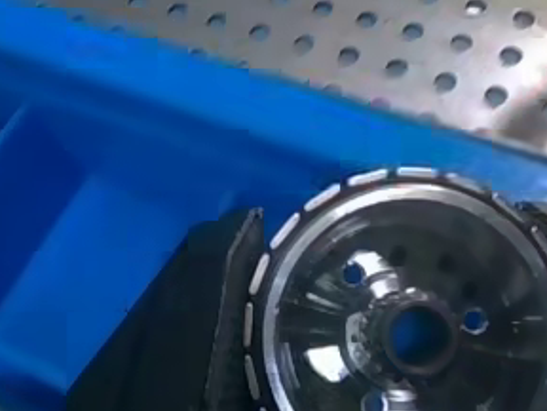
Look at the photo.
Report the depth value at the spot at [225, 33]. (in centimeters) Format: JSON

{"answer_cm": 23.5}

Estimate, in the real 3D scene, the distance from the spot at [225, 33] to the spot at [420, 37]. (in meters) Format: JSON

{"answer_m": 0.061}

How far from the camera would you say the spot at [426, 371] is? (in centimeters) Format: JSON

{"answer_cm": 8.7}

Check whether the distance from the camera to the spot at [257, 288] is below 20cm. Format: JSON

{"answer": true}

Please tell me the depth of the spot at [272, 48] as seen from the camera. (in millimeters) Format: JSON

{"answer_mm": 228}

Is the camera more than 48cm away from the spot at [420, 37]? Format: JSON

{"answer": false}

